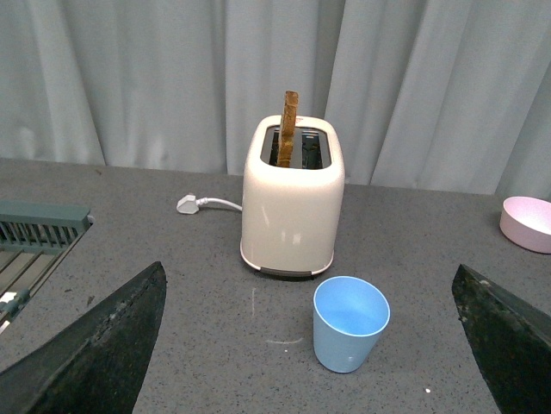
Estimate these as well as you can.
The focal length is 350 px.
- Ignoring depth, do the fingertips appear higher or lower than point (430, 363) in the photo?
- Higher
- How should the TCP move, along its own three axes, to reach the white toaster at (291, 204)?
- Right: 0.4 inches; down: 5.3 inches; forward: 11.3 inches
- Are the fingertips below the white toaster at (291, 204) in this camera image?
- Yes
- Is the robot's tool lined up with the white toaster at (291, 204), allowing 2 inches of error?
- No
